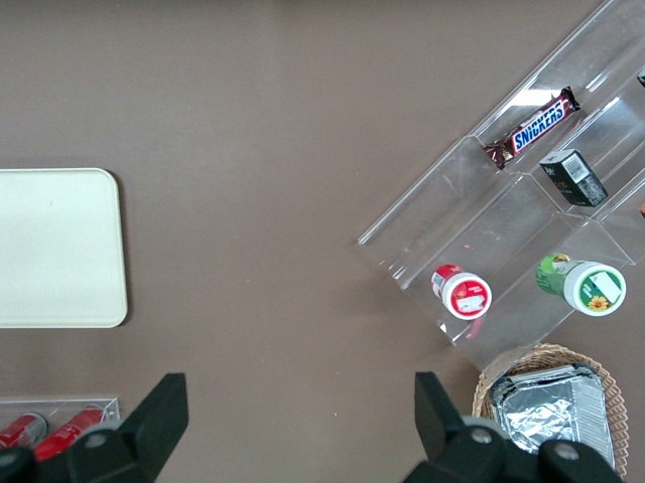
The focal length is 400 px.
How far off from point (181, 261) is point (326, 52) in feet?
1.266

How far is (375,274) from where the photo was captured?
62.7 centimetres

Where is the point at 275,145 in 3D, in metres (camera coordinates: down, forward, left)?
(-0.141, 0.605, 0.080)

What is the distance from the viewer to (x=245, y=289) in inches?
25.04

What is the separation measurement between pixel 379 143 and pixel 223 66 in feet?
0.842

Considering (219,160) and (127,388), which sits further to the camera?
(127,388)

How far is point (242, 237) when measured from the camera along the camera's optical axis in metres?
0.626

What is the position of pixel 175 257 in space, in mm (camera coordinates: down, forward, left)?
(29, 634, 242)

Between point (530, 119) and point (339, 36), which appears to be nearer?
point (530, 119)

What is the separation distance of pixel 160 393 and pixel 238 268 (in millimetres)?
518

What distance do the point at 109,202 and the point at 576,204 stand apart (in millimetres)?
659

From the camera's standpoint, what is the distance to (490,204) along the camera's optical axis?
1.967ft

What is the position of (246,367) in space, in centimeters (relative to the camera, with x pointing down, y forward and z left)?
(21.2, 65.4, 13.5)

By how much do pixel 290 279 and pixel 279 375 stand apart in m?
0.164

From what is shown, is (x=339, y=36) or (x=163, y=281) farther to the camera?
(x=163, y=281)

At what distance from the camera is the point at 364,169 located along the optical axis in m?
0.607

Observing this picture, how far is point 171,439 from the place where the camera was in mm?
127

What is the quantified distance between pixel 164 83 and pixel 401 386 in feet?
1.966

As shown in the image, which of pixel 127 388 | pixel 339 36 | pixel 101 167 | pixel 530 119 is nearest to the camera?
pixel 530 119

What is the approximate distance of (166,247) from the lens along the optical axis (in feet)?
2.074

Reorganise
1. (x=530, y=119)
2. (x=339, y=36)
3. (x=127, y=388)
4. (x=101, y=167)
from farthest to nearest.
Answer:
(x=127, y=388)
(x=101, y=167)
(x=339, y=36)
(x=530, y=119)

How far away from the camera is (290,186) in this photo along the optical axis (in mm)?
614

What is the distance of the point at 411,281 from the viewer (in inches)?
24.22
